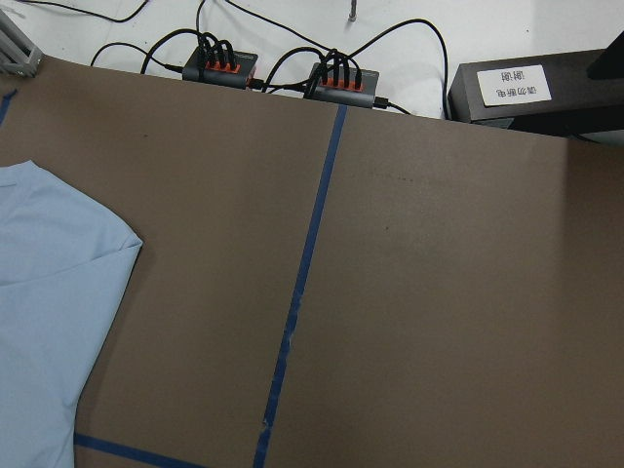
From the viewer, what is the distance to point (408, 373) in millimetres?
429

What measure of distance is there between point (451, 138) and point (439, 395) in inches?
10.51

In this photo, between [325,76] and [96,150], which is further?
[325,76]

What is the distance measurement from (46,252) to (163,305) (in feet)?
0.48

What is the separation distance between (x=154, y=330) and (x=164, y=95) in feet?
0.89

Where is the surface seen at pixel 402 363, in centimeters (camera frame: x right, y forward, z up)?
(8.5, 43.2, -12.5)

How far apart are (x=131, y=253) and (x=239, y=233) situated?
115 millimetres

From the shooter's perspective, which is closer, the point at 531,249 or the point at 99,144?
the point at 531,249

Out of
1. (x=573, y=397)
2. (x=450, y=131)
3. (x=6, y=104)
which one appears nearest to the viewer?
(x=573, y=397)

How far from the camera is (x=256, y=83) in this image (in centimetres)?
63.0

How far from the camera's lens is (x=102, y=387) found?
443 millimetres

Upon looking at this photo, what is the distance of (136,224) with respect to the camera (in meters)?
0.49

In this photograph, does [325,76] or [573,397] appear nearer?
[573,397]

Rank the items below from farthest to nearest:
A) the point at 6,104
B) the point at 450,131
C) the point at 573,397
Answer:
the point at 6,104 > the point at 450,131 > the point at 573,397

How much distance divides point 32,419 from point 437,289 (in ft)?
1.36

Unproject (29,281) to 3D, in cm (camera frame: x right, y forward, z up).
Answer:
(-30.2, 47.9, -5.2)

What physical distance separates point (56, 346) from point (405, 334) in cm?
35.1

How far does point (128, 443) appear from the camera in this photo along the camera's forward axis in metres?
0.43

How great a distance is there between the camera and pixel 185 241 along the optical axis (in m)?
0.48

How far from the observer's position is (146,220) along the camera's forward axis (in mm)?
490

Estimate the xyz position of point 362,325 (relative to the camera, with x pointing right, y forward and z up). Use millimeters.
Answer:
(48, 444, -91)

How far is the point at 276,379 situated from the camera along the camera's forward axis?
1.426ft

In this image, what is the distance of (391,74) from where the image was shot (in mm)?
637
